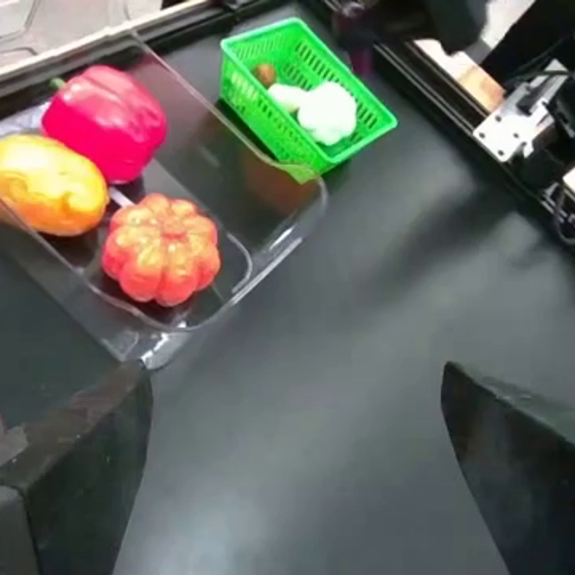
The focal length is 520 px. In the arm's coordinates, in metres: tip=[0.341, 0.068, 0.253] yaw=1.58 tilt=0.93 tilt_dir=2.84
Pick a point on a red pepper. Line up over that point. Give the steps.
Red pepper: at (106, 118)
Spot straight below the gripper: (116, 516)
Offset right in the picture: about -0.050 m
Offset up in the picture: about 0.250 m
Picture right, in the arm's axes = (cos(yaw), sin(yaw)) = (cos(1.58), sin(1.58)) = (-0.009, 1.000)
Picture up, in the arm's axes = (-sin(yaw), cos(yaw)) = (-1.000, -0.009)
Move = offset right * picture right + offset up * picture up = -0.050 * (-0.009, 1.000) + 0.250 * (-1.000, -0.009) = (-0.250, -0.052) m
New position = tip + move = (0.341, 0.068) + (-0.250, -0.052) = (0.091, 0.016) m
Distance to move = sqrt((-0.250)^2 + (-0.052)^2) = 0.255 m
Already lined up (within 0.02 m)? 0.255 >= 0.02, so no
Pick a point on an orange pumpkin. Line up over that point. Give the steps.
Orange pumpkin: at (160, 248)
Spot straight below the gripper: (116, 516)
Offset right in the picture: about -0.001 m
Offset up in the picture: about 0.157 m
Picture right, in the arm's axes = (cos(yaw), sin(yaw)) = (cos(1.58), sin(1.58)) = (-0.009, 1.000)
Picture up, in the arm's axes = (-sin(yaw), cos(yaw)) = (-1.000, -0.009)
Move = offset right * picture right + offset up * picture up = -0.001 * (-0.009, 1.000) + 0.157 * (-1.000, -0.009) = (-0.157, -0.002) m
New position = tip + move = (0.341, 0.068) + (-0.157, -0.002) = (0.184, 0.066) m
Distance to move = sqrt((-0.157)^2 + (-0.002)^2) = 0.157 m
Already lined up (within 0.02 m)? 0.157 >= 0.02, so no
